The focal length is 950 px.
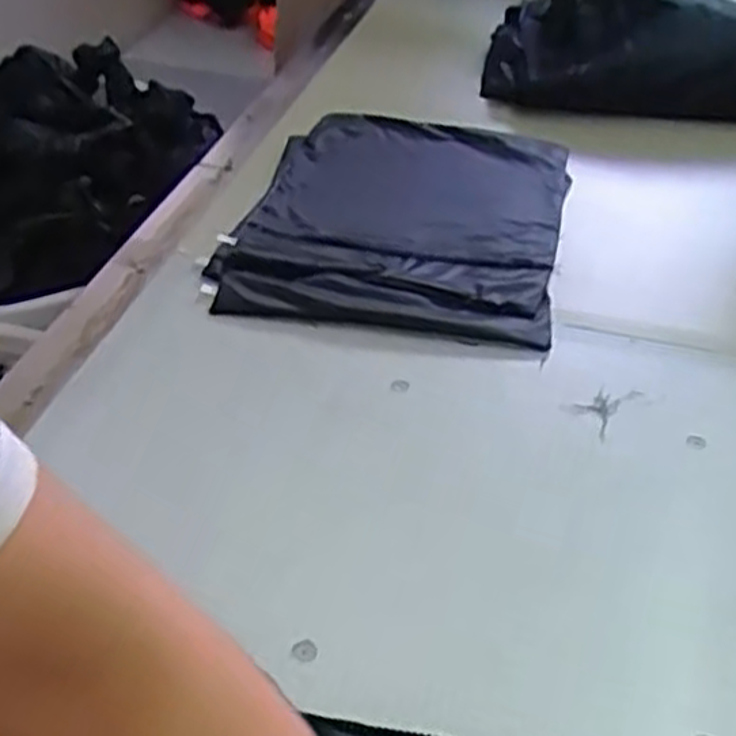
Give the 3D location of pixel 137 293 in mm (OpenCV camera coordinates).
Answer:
(-188, -60, 777)

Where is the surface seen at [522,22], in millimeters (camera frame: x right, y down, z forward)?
(187, -420, 1150)

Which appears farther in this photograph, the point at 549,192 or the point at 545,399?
the point at 549,192

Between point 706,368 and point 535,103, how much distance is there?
1.627 ft

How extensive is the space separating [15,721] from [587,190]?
2.621 ft

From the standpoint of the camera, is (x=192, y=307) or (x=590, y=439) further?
(x=192, y=307)

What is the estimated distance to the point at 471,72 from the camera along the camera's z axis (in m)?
1.228

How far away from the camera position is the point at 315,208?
910 millimetres

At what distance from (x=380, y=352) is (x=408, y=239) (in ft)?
0.592

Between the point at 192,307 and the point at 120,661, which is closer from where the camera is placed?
the point at 120,661

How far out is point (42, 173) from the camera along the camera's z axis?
1.709m

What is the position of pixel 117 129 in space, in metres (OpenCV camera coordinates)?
(-0.482, -0.459, 1.835)

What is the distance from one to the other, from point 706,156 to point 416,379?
472 millimetres

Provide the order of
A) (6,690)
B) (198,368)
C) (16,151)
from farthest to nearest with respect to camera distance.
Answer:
(16,151) → (198,368) → (6,690)

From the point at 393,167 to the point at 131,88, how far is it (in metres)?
1.233

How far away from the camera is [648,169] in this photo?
984 millimetres

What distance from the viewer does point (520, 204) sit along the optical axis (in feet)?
2.933

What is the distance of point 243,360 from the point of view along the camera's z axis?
72.9 cm

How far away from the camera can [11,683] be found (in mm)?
288

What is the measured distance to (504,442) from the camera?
2.211 ft

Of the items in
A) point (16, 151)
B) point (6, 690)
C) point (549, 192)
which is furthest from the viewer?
point (16, 151)

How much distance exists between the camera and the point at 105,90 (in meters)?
2.026

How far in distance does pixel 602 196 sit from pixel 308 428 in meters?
0.446
